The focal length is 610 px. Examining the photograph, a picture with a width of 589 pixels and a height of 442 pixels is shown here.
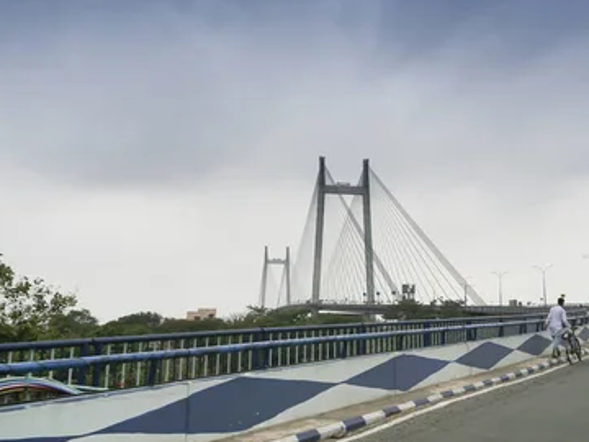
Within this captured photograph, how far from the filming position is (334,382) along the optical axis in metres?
10.2

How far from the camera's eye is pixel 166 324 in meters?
48.8

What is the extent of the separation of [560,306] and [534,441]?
11.8 meters

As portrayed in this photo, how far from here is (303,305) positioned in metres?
58.9

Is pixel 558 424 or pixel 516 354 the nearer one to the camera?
pixel 558 424

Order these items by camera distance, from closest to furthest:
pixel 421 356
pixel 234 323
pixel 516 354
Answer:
pixel 421 356 < pixel 516 354 < pixel 234 323

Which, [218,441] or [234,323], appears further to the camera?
[234,323]

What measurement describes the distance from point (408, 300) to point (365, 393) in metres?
51.5

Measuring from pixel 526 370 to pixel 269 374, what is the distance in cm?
1005

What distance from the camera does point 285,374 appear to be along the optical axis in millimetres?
9168

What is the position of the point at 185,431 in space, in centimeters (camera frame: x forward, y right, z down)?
(745, -130, 254)

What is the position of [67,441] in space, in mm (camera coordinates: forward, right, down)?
(6180, -2235, 2182)

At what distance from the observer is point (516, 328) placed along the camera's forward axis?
1901 centimetres

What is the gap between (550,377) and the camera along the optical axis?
15081mm

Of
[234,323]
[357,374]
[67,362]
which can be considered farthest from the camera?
[234,323]

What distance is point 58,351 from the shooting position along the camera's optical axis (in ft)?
40.9

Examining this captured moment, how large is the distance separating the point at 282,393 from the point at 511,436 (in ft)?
10.7

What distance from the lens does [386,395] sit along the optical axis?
11.6 m

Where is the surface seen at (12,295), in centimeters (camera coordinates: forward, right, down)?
(2451, -1096, 292)

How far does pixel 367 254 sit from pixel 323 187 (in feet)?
26.2

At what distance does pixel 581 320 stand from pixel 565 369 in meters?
12.0

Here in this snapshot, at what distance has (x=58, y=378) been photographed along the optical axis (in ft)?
33.2

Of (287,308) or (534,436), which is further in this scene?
(287,308)
